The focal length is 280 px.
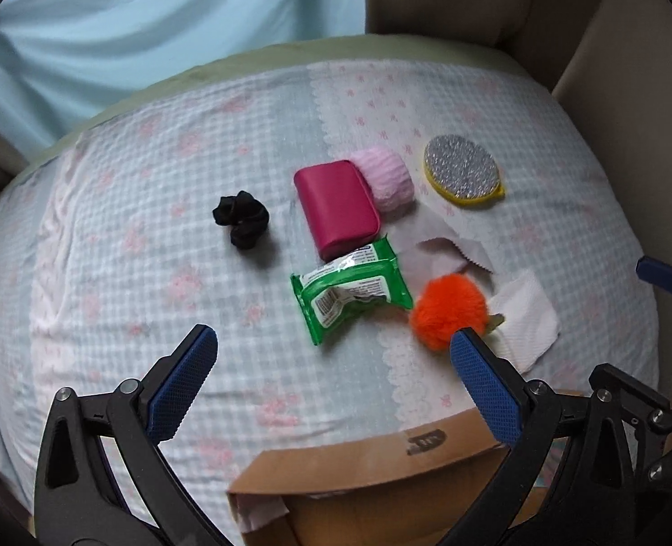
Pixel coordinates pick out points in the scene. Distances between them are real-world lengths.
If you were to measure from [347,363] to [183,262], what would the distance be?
0.217 m

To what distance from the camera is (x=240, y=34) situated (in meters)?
0.500

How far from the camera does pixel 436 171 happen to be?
311mm

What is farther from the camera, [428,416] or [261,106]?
[261,106]

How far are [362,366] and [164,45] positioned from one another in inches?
33.68

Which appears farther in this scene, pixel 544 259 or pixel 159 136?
pixel 159 136

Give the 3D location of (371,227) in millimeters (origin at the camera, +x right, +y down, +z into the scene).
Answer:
(34, -43, 265)

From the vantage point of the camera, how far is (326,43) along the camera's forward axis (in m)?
0.399

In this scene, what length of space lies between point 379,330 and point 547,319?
21.0 cm

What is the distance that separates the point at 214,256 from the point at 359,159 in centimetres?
19.5

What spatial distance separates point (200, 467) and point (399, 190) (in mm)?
387

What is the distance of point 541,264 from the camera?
29.1 centimetres

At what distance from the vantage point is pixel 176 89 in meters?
0.369

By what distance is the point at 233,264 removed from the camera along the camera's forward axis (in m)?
0.293

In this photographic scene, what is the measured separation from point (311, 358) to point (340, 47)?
0.521m

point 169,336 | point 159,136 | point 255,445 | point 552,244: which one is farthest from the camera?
point 159,136

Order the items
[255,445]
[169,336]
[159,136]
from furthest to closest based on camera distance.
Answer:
[159,136]
[169,336]
[255,445]

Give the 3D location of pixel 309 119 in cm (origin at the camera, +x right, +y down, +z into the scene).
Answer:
(-3.6, -21.2, 34.3)

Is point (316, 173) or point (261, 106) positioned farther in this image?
point (261, 106)

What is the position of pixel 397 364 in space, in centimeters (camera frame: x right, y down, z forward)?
(6.3, 9.4, 27.0)

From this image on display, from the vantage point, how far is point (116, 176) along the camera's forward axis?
324 mm

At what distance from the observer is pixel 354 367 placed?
0.883ft

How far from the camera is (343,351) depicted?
0.273 meters
